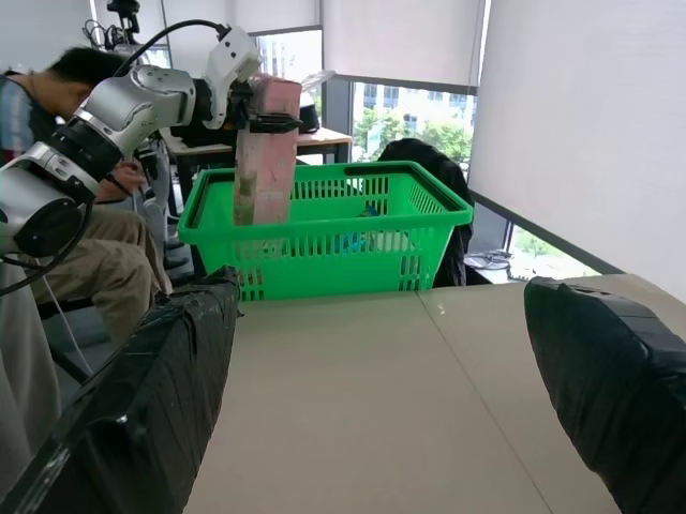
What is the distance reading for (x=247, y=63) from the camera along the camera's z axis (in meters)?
0.439

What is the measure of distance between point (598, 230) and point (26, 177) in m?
0.942

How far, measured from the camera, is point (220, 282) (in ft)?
0.302

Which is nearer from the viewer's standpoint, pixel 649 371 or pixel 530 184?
pixel 649 371

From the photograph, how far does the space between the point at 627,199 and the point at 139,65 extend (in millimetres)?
837

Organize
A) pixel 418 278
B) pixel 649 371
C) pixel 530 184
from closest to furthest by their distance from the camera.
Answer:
1. pixel 649 371
2. pixel 418 278
3. pixel 530 184

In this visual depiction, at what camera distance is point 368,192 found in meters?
0.810

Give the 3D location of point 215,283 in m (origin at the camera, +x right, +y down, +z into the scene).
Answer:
(-0.026, 0.005, 0.092)

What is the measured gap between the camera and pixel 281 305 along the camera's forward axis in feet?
1.942

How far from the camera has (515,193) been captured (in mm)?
1077

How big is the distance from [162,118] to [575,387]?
439mm

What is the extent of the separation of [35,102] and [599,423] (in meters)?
1.163

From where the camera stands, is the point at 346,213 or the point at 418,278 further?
the point at 346,213

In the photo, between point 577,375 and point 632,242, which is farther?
point 632,242

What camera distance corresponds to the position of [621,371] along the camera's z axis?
6.7 cm

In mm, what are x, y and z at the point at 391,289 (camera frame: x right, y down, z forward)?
(81, 47, 634)

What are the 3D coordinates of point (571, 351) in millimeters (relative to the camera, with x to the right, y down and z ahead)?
(44, 18, 80)

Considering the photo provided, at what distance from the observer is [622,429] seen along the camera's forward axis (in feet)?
0.222

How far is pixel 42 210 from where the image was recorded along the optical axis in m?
0.348

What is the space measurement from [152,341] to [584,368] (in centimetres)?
7.5

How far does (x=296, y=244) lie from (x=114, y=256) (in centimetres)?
64.5

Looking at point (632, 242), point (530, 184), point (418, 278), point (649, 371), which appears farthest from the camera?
point (530, 184)

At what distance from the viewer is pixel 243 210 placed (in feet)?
1.996
